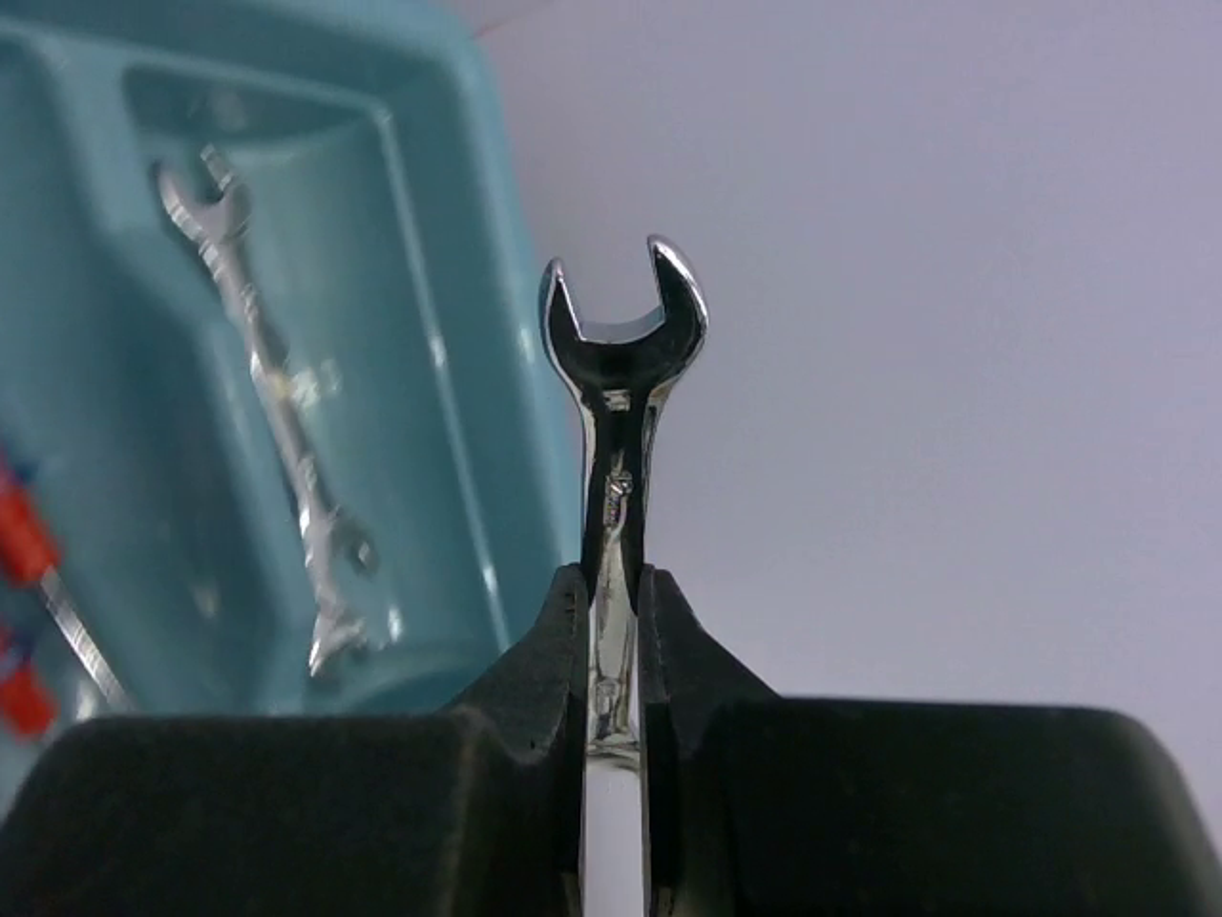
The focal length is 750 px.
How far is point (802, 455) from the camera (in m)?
0.35
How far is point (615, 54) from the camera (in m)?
0.34
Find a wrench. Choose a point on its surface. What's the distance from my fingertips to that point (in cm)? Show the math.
Where the fingertips would meet: at (610, 581), depth ~ 14.9 cm
Wrench: at (214, 224), depth ~ 27.9 cm
Forward = object depth - fingertip depth = 27.9 - 14.9 = 13.0 cm
Right of the fingertips ~ -15.0 cm
Down from the fingertips ~ -11.3 cm
Distance = sqrt(forward**2 + right**2 + down**2) = sqrt(13.0**2 + (-15.0)**2 + (-11.3)**2) = 22.8 cm
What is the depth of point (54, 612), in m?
0.22
